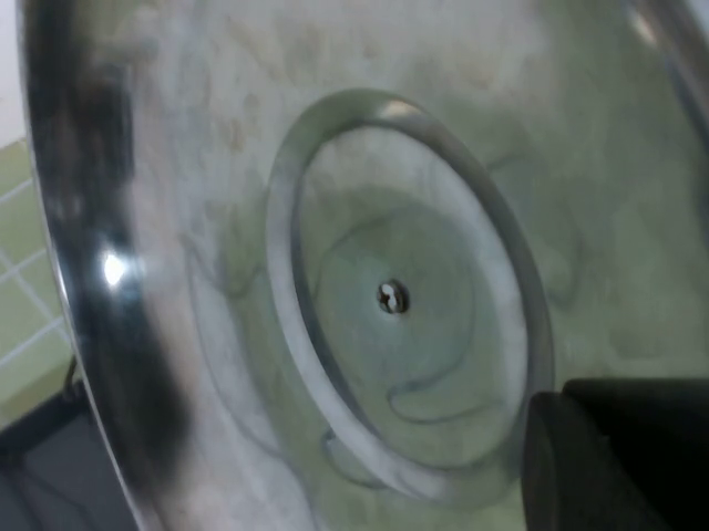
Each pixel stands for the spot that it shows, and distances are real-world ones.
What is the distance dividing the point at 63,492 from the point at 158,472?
18.7cm

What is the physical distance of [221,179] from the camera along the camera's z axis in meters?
0.199

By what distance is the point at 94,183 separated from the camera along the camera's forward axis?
0.202 metres

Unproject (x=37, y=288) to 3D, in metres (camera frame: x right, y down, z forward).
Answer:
(-0.182, 0.008, 0.393)

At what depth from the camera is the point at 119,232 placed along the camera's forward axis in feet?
0.675

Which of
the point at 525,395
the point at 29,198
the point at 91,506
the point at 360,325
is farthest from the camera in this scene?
the point at 29,198

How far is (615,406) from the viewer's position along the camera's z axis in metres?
0.103

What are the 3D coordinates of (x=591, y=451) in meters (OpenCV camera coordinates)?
(0.032, 0.023, 0.089)

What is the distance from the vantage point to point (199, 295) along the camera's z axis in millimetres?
212

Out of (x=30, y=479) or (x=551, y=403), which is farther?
(x=30, y=479)

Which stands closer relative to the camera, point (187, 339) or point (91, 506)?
point (187, 339)

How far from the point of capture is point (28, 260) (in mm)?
400

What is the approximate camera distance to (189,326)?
0.696ft

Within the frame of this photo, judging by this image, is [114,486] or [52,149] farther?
[114,486]

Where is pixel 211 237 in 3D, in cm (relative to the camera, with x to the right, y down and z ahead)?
(-4.3, -1.2, 20.7)

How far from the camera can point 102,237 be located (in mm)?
204

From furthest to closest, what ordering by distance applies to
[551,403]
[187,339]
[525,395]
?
[187,339] → [525,395] → [551,403]

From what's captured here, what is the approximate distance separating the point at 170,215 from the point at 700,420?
0.157m

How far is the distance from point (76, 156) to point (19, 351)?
220 millimetres

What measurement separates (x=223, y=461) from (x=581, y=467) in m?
0.138

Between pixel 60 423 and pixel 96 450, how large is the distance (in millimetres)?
24

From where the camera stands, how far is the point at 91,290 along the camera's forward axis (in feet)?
0.660
